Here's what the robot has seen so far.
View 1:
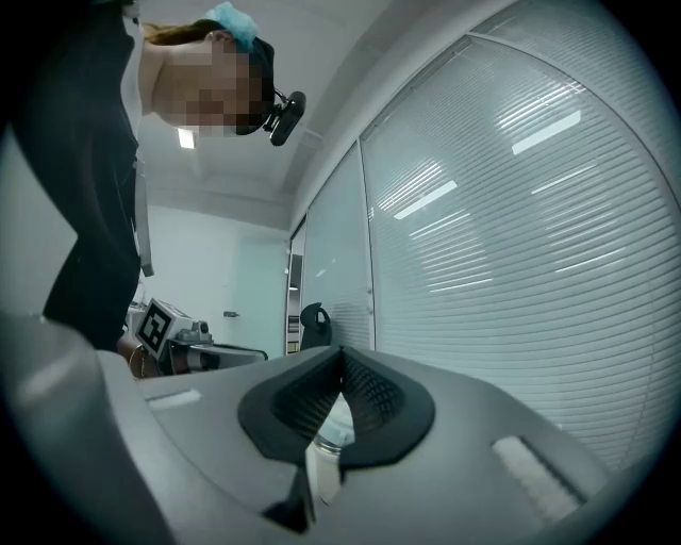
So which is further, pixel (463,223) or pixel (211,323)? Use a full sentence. Between pixel (463,223) and pixel (211,323), the more distant from the lens is pixel (211,323).
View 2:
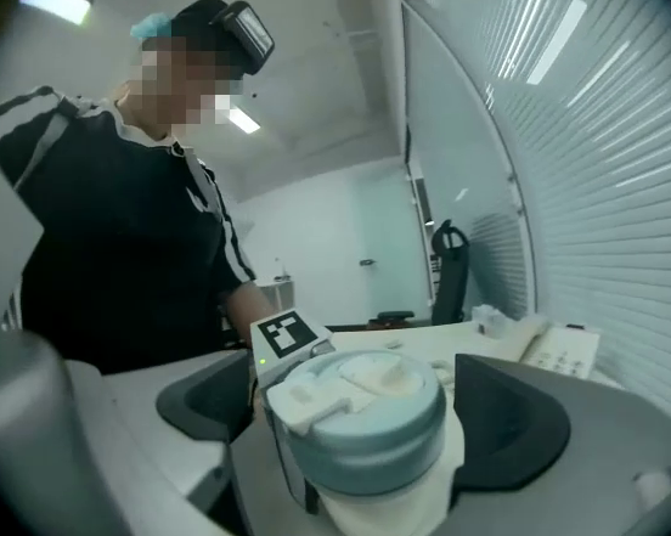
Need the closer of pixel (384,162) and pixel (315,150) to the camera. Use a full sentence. Comparing pixel (384,162) with pixel (315,150), the nearer to the camera is pixel (384,162).
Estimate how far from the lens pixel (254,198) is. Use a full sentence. Along the camera's viewing axis, pixel (254,198) is 122.0 in out.
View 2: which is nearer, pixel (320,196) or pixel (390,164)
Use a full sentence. Looking at pixel (320,196) and pixel (390,164), the camera sits closer to pixel (390,164).
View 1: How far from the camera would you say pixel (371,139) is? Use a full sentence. The photo places pixel (371,139) at a depth of 36.3 in.
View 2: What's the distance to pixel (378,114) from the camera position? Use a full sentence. Pixel (378,114) lies at roughly 90.6 in from the camera.
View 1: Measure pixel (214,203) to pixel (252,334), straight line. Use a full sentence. A straight line from pixel (214,203) to pixel (252,334) would be 85.4 in long.
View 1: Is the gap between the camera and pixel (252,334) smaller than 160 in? yes
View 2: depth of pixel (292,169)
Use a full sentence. Pixel (292,169) lies at roughly 111.0 in from the camera.
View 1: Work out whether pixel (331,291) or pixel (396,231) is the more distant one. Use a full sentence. Of pixel (331,291) and pixel (396,231), the one with the larger depth is pixel (331,291).
